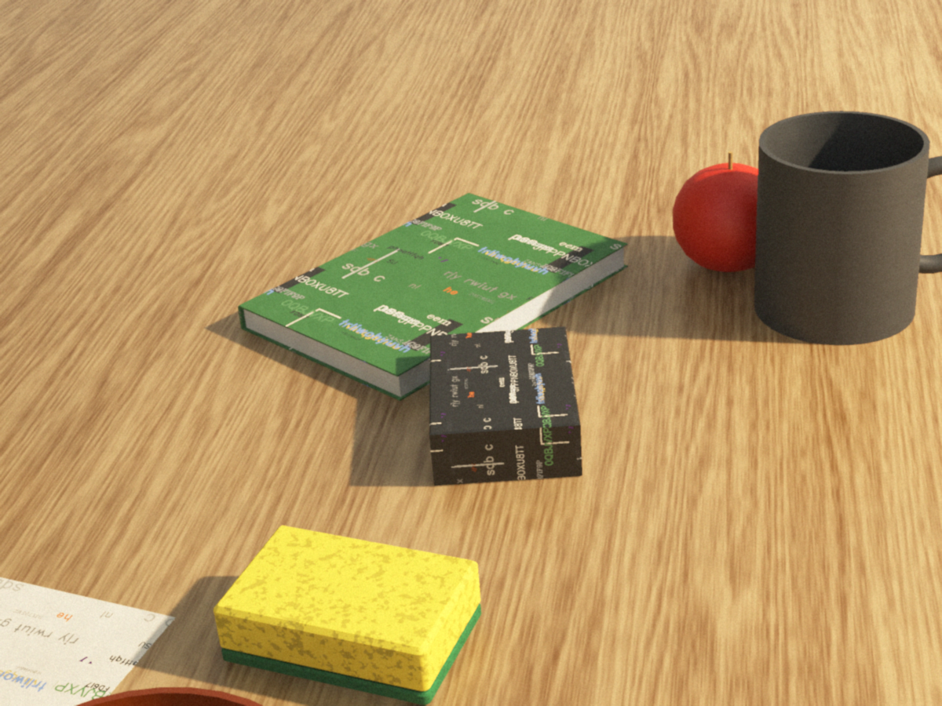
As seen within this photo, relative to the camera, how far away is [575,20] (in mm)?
1296

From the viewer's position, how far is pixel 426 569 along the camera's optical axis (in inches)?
23.87

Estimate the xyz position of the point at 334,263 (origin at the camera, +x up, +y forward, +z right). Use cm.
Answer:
(5.2, 88.2, -7.9)

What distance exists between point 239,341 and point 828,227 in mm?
321

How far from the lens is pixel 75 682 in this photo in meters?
0.603

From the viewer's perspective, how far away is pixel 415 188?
3.305ft

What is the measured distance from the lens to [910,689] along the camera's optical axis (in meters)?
0.569

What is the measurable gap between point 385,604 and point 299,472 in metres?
0.148

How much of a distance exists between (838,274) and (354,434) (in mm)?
258

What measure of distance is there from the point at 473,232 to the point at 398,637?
1.247 feet

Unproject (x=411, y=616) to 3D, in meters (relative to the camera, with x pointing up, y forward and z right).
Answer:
(-0.101, 0.582, -0.023)

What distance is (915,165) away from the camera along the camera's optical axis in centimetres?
75.4

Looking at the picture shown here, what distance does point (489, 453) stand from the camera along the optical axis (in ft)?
2.285

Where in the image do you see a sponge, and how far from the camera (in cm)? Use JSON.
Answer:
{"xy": [350, 613], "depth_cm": 58.6}

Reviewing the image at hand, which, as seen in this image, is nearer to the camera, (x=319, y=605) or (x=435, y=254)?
(x=319, y=605)

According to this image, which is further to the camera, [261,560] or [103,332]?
[103,332]

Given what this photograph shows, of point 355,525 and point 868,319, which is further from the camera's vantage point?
point 868,319

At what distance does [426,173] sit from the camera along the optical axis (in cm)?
102.8
